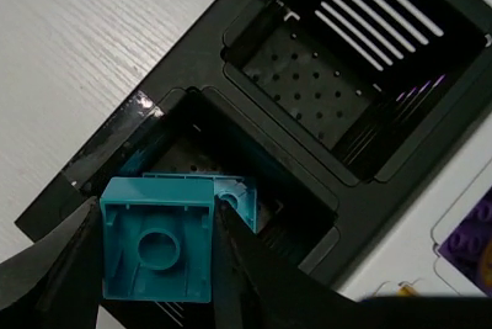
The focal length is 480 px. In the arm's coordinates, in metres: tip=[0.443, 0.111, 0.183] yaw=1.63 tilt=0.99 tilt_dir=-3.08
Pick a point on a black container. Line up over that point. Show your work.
Black container: pixel (345, 62)
Spot straight below the gripper: (159, 209)
Error right in the picture ~ 0.105 m
Error up in the picture ~ 0.089 m
Picture right, in the arm's axes = (cos(yaw), sin(yaw)) = (cos(1.63), sin(1.63)) = (-0.059, 0.998)
Picture up, in the arm's axes = (-sin(yaw), cos(yaw)) = (-0.998, -0.059)
Move = error right * picture right + error up * picture up = 0.105 * (-0.059, 0.998) + 0.089 * (-0.998, -0.059) = (-0.095, 0.100) m
Goal = tip + move = (0.443, 0.111) + (-0.095, 0.100) = (0.348, 0.211) m
Length of the move = sqrt((-0.095)**2 + 0.100**2) = 0.138 m
Lined up to begin with (within 0.02 m)? 0.138 >= 0.02, so no
